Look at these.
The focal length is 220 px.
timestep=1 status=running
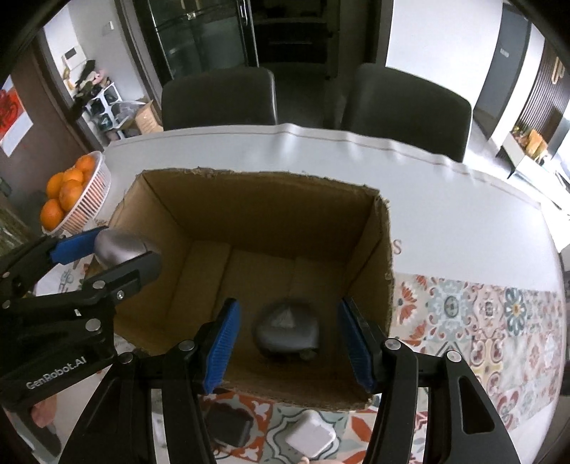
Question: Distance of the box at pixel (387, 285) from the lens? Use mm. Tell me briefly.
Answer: Roughly 120 millimeters.

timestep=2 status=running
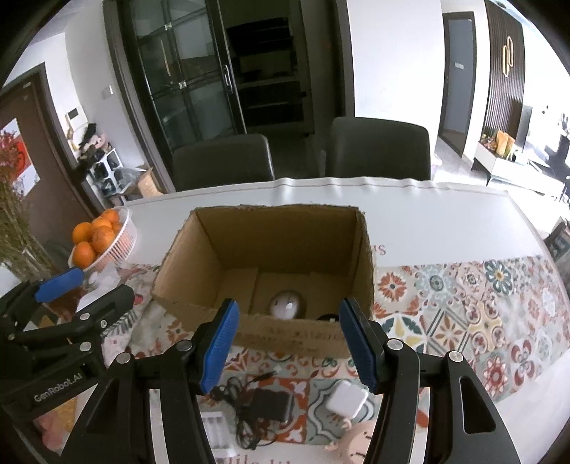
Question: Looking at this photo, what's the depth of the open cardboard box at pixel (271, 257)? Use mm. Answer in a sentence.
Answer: It's about 356 millimeters away.

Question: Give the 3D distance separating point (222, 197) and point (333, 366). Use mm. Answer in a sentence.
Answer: My estimate is 496 millimeters.

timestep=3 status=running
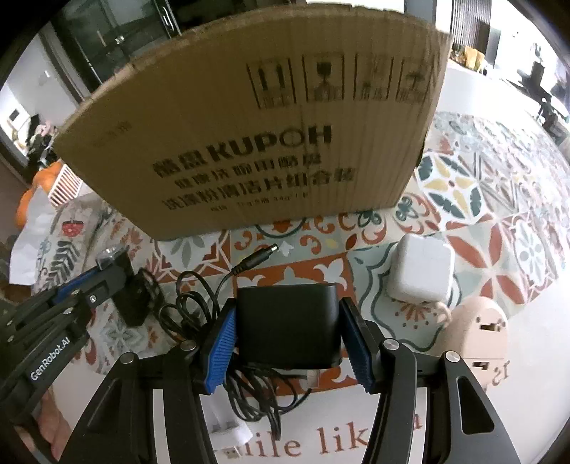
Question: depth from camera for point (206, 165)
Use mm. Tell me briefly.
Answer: 113 millimeters or so.

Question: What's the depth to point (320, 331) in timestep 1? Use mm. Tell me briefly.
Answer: Roughly 238 millimeters.

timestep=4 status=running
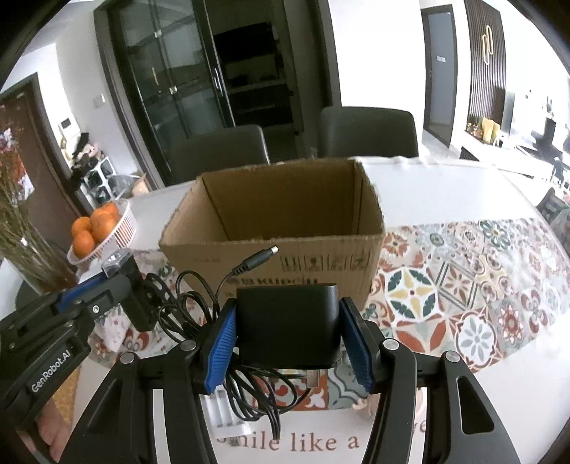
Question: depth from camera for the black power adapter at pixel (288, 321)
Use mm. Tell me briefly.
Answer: About 100 millimeters.

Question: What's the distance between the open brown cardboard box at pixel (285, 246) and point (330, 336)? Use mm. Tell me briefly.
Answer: About 110 millimeters apart.

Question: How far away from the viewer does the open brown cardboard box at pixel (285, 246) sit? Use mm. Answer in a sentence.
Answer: I'd say 195 millimeters.

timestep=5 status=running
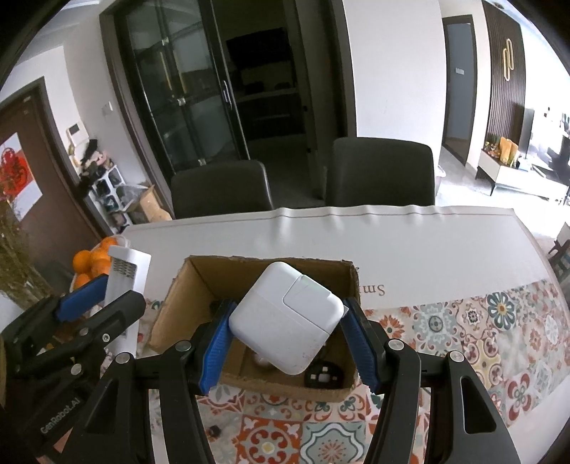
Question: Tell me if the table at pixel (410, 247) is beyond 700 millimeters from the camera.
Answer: no

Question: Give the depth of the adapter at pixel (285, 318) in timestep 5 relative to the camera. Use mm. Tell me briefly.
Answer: Depth: 94 millimeters.

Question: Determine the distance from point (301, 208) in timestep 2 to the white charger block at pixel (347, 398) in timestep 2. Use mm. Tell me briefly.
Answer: Around 247 millimeters.

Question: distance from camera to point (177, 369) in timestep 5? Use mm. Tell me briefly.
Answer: 61 millimeters from the camera.

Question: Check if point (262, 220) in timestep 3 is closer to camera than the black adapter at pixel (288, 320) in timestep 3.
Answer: no

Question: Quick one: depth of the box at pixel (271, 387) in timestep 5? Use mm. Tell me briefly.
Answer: About 168 millimeters from the camera.

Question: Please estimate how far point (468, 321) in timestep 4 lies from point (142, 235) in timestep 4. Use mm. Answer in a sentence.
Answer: I get 722 millimeters.

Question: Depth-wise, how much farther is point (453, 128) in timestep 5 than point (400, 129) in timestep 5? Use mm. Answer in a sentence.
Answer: It's 1176 millimeters farther away.

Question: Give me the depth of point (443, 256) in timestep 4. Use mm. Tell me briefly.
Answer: Looks like 314 millimeters.

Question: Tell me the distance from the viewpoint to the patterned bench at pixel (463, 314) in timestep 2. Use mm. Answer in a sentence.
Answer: I'd estimate 275 millimeters.

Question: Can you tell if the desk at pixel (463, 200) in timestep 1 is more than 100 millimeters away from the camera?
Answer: yes

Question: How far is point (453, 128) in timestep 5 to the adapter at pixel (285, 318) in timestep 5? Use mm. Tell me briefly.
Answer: About 3735 millimeters, straight-line.

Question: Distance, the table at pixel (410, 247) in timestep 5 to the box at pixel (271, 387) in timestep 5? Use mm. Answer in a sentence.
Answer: It's about 408 millimeters.

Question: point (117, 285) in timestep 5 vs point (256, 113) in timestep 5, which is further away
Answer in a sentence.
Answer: My answer is point (256, 113) in timestep 5.

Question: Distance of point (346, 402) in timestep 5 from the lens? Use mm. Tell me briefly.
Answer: About 253 millimeters.

